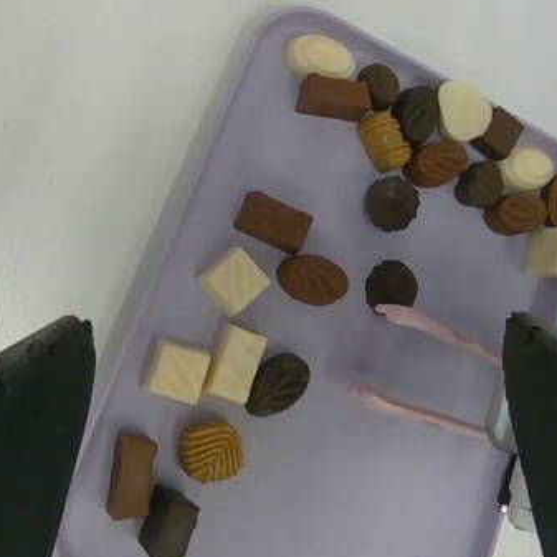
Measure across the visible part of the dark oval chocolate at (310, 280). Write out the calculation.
Physical span ≈ 3.5 cm
Edges: (278, 280), (347, 280)
Span in pixels = 347 − 278 = 69 px
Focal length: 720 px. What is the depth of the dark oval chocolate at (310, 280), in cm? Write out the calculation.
Distance from the camera = focal length × physical span / span in pixels = 720 × 3.5 / 69 = 36.5 cm
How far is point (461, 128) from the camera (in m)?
0.391
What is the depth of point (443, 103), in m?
0.390
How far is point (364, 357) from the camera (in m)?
0.375
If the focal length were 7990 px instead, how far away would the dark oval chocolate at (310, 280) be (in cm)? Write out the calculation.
Distance from the camera = focal length × physical span / span in pixels = 7990 × 3.5 / 69 = 405.3 cm
